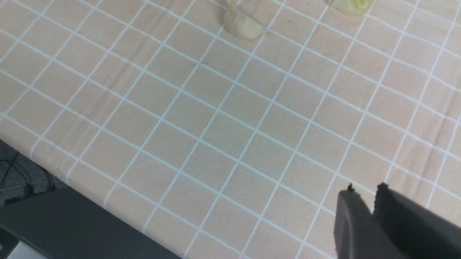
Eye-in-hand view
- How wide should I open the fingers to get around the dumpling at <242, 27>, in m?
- Roughly 0.030 m.
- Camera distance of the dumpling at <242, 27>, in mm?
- I'd estimate 386 mm.
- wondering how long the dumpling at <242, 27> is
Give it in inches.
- I'd say 2.0 in.
